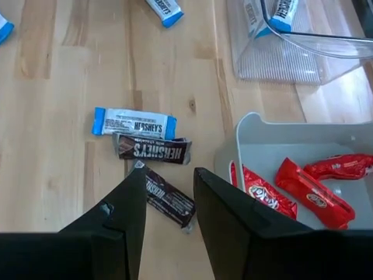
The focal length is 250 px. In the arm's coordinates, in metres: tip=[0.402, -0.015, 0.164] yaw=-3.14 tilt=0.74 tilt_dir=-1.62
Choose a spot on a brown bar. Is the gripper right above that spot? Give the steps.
Brown bar: pixel (168, 200)
Where the gripper would land: (153, 216)
Error right in the picture ≈ 0.015 m
Error up in the picture ≈ 0.015 m
Picture right, in the arm's axes = (cos(yaw), sin(yaw)) = (cos(-3.14), sin(-3.14)) = (-1.000, -0.002)
Picture up, in the arm's axes = (-sin(yaw), cos(yaw)) = (0.002, -1.000)
Move = error right · picture right + error up · picture up = 0.015 · (-1.000, -0.002) + 0.015 · (0.002, -1.000) = (-0.015, -0.015) m
Goal = tip + move = (0.402, -0.015) + (-0.015, -0.015) = (0.387, -0.030) m
Distance to move = √((-0.015)² + (-0.015)²) = 0.021 m
Lined up (within 0.02 m)? 0.021 ≥ 0.02, so no
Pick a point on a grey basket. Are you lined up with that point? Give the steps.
Grey basket: pixel (308, 168)
Where the gripper would land: (153, 216)
Error right in the picture ≈ 0.169 m
Error up in the picture ≈ 0.050 m
Picture right, in the arm's axes = (cos(yaw), sin(yaw)) = (cos(-3.14), sin(-3.14)) = (-1.000, -0.002)
Picture up, in the arm's axes = (-sin(yaw), cos(yaw)) = (0.002, -1.000)
Move = error right · picture right + error up · picture up = 0.169 · (-1.000, -0.002) + 0.050 · (0.002, -1.000) = (-0.169, -0.050) m
Goal = tip + move = (0.402, -0.015) + (-0.169, -0.050) = (0.233, -0.065) m
Distance to move = √((-0.169)² + (-0.050)²) = 0.176 m
Lined up (within 0.02 m)? 0.176 ≥ 0.02, so no
